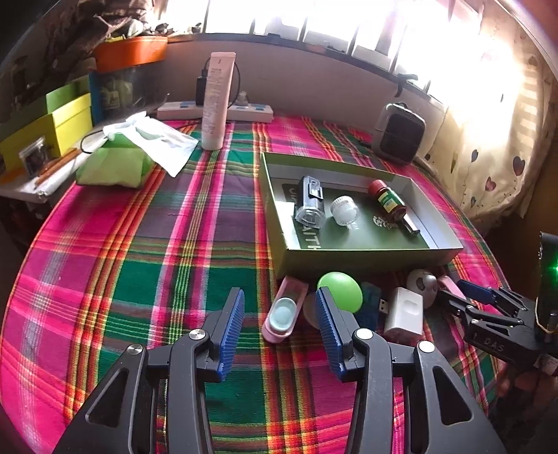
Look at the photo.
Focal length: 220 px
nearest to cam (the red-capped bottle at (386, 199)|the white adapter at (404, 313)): white adapter
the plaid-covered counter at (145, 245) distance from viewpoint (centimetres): 16.0
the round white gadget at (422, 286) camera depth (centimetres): 16.7
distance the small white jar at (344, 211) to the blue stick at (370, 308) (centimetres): 10.2
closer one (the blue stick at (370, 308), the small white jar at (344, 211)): blue stick
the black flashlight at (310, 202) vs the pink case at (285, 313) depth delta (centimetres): 7.8
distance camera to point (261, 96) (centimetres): 50.8
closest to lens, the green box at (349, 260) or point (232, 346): point (232, 346)
